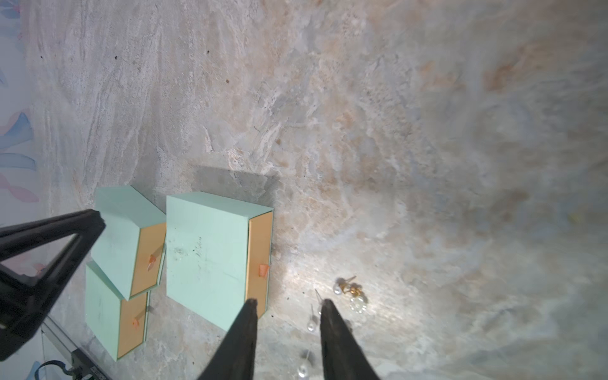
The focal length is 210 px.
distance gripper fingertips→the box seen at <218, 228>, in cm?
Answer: 9.3 centimeters
